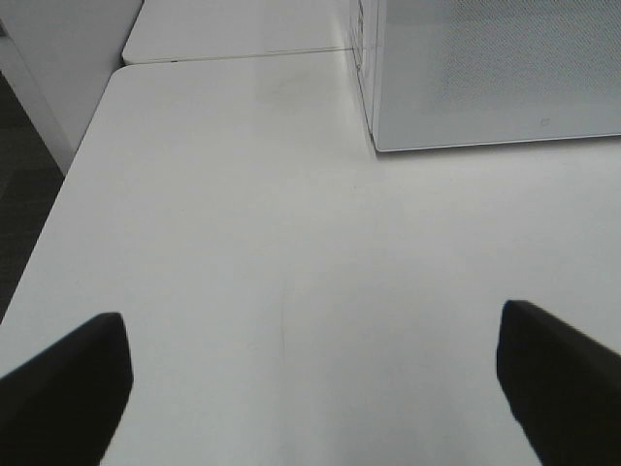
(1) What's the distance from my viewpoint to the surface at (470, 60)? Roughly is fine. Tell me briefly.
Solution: The camera is separated from the surface at (470, 60) by 44 centimetres.
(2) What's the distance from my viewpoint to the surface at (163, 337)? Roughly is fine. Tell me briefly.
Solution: The camera is separated from the surface at (163, 337) by 40 centimetres.
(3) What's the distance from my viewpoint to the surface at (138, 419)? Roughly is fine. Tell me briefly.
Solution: The camera is separated from the surface at (138, 419) by 36 centimetres.
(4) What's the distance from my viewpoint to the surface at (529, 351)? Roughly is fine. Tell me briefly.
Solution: The camera is separated from the surface at (529, 351) by 11 centimetres.
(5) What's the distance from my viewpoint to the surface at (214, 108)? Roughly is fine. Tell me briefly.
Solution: The camera is separated from the surface at (214, 108) by 61 centimetres.
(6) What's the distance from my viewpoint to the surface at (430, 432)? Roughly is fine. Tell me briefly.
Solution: The camera is separated from the surface at (430, 432) by 34 centimetres.
